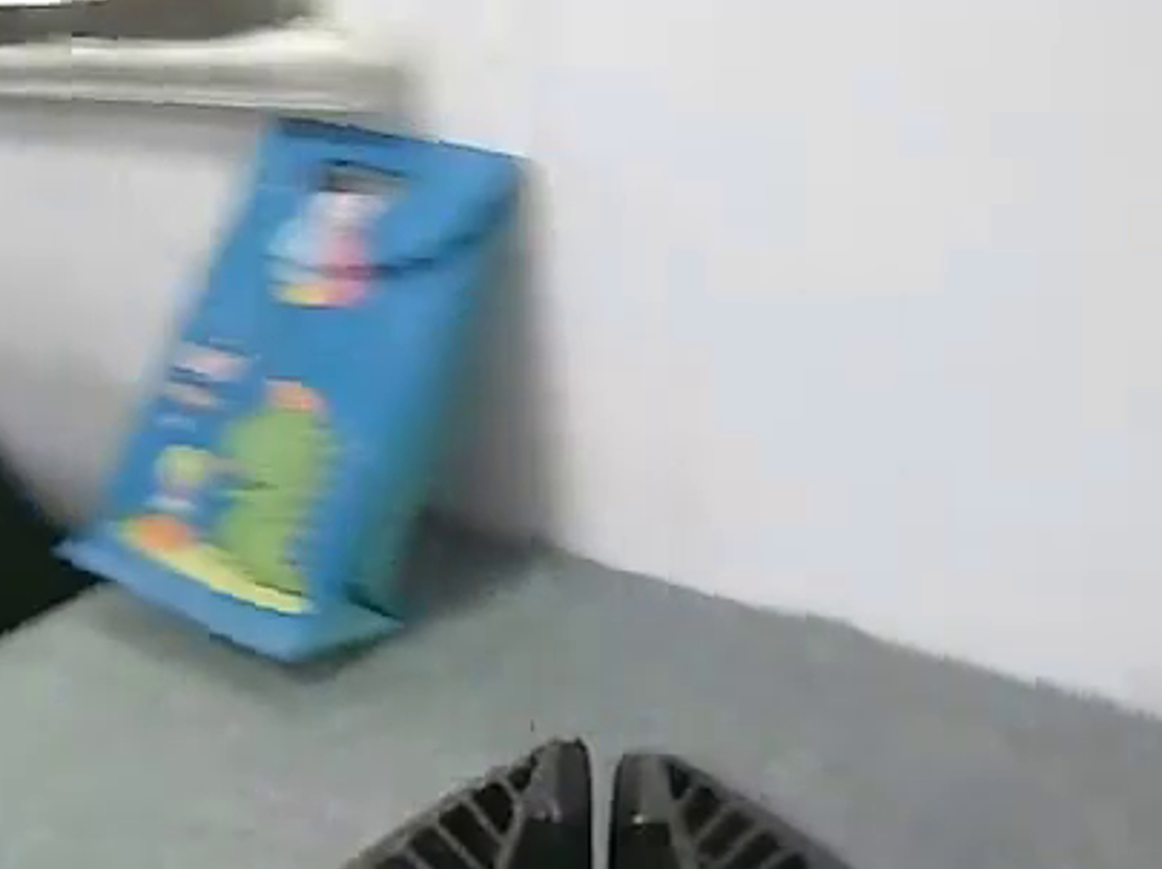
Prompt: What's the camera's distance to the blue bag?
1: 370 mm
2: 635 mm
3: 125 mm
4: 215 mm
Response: 2

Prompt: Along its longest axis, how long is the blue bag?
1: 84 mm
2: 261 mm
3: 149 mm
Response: 2

